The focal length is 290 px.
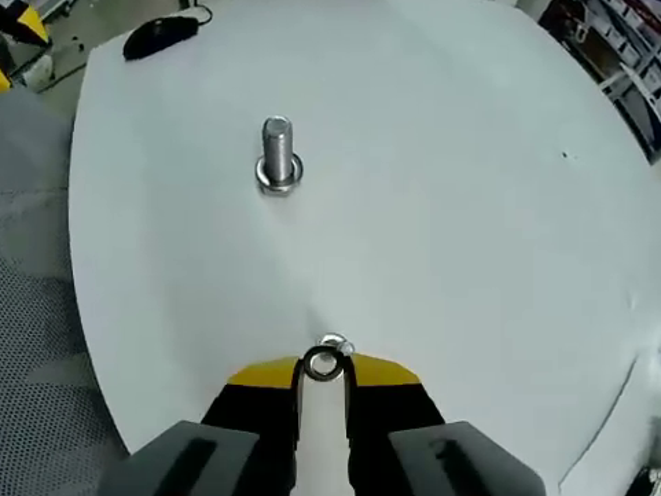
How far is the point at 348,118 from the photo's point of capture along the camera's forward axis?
261 millimetres

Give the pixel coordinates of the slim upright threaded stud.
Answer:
(334,345)

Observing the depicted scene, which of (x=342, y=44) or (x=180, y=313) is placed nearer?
(x=180, y=313)

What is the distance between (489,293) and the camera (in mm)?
222

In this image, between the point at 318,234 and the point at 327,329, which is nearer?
the point at 327,329

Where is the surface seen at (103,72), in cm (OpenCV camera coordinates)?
(-31.3, -24.1, 25.4)

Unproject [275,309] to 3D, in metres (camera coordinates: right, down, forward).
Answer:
(-0.038, 0.043, 0.197)

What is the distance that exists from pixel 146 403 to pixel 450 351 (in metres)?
0.231

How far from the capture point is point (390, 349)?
197 mm

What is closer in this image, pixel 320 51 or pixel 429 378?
pixel 429 378

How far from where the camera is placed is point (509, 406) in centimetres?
19.2

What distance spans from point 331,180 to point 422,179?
0.083 m

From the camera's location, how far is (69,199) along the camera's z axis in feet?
0.644

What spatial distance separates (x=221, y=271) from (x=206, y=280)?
1.3cm

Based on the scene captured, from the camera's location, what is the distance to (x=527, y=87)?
0.351m

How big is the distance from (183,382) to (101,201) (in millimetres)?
176

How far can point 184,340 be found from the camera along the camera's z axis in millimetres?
180

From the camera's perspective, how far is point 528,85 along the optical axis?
0.354 m
